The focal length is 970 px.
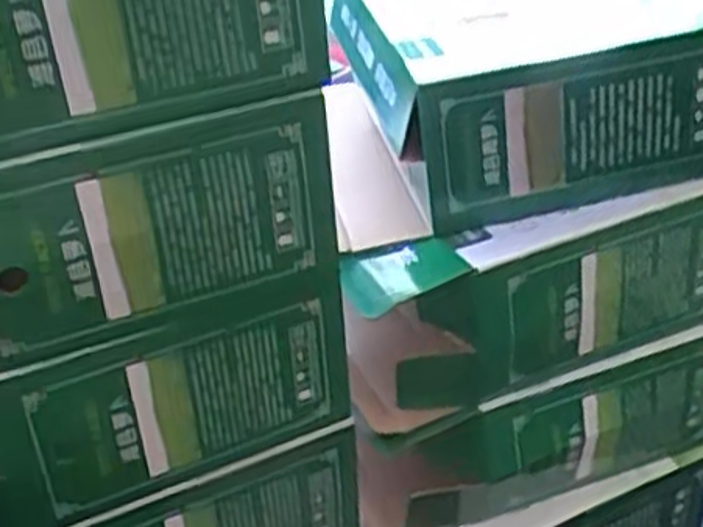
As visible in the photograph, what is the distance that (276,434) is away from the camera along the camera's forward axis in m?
0.75

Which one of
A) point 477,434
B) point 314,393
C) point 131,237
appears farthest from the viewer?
point 477,434

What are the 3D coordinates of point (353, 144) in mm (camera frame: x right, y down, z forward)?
(2, -130, 1056)

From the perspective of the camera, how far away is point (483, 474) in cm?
84.6

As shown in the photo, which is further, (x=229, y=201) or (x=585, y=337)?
(x=585, y=337)

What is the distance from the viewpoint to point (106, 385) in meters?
0.66

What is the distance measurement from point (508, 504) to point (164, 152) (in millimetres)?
480

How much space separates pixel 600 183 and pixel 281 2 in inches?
13.68

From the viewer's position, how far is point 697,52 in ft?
2.54

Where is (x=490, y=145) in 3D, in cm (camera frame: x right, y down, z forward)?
(11.3, -9.6, 79.0)

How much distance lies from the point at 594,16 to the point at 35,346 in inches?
38.74

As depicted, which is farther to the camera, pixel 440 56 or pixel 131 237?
pixel 440 56

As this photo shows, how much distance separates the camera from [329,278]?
2.293ft

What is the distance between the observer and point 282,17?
0.60 m

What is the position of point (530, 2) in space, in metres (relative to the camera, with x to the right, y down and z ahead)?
(0.246, -0.358, 1.330)

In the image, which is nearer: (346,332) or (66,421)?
(66,421)

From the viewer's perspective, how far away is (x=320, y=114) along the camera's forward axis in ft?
2.07

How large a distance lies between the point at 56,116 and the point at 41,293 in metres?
0.11

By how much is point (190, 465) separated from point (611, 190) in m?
0.41

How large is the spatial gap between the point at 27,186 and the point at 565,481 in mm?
568

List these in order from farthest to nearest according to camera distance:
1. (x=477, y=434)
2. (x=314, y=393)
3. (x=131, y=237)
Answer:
(x=477, y=434) > (x=314, y=393) > (x=131, y=237)

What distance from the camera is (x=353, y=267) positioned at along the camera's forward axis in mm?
804

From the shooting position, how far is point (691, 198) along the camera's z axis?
0.82 m
